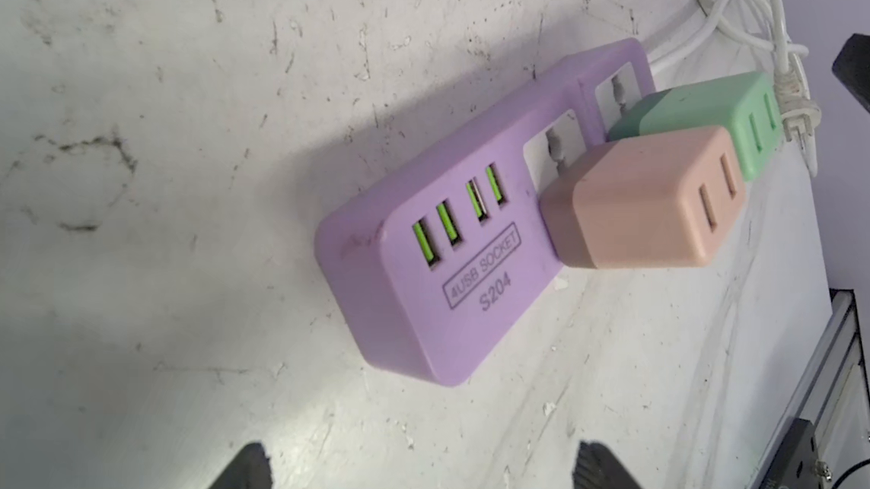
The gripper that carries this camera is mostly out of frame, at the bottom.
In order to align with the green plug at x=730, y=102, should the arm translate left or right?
right

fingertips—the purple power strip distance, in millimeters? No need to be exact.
43 mm

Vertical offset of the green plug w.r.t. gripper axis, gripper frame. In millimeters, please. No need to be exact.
up by 34 mm

